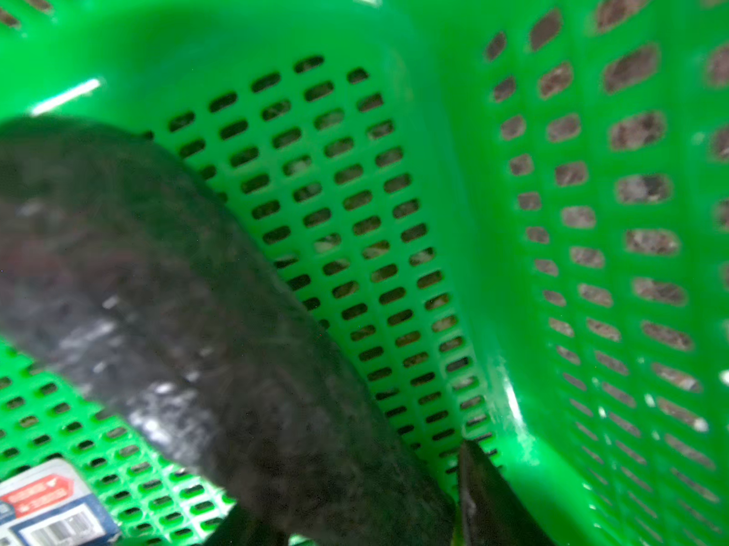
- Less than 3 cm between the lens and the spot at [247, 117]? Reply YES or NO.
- NO
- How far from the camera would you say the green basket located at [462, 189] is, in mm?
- 81 mm
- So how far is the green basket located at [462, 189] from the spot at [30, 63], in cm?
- 10.1 cm
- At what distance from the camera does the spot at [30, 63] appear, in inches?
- 2.8 in
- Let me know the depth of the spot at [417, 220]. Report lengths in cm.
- 8.2 cm
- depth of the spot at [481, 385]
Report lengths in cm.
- 9.4 cm
